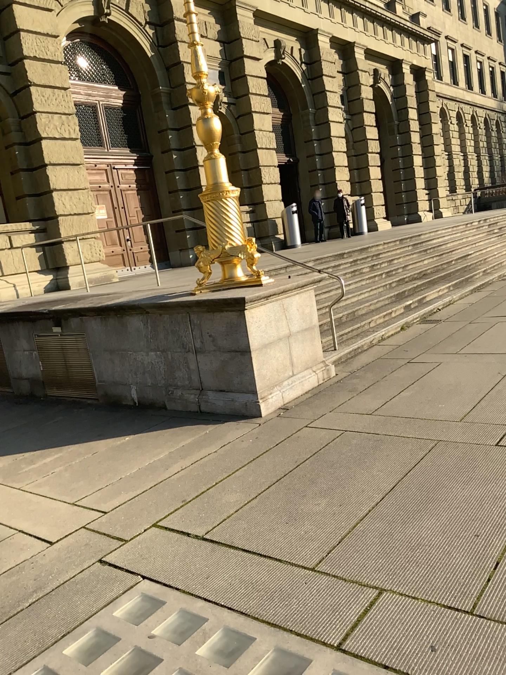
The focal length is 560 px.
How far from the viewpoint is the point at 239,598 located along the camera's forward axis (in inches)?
99.4

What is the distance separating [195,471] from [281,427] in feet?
3.02

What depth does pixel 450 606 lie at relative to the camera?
2221 mm

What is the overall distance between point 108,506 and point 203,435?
4.12 ft

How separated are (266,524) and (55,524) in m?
1.37

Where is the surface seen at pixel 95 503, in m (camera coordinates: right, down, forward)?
(-1.05, 1.16, 3.74)

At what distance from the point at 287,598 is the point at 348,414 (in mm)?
2397

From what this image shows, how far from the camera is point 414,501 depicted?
3.10m

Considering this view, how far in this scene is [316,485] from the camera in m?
3.52

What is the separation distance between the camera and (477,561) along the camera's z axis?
2475mm

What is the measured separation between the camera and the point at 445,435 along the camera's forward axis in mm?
3988

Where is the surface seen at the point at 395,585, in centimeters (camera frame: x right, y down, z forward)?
(62, 110, 241)

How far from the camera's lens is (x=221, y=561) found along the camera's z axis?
283 cm

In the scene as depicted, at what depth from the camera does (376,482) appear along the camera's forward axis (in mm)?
3406

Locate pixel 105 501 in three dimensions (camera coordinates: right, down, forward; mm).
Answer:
(-981, 1144, 3758)

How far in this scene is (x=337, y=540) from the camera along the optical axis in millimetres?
2840
